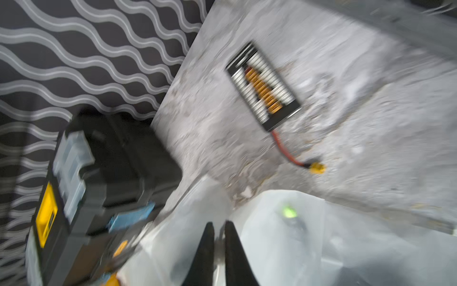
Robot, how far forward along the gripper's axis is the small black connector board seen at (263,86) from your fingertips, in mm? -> 223 mm
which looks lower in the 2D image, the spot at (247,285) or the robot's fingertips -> The spot at (247,285)
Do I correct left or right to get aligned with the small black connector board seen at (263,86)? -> Right
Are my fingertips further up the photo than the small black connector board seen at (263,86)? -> No
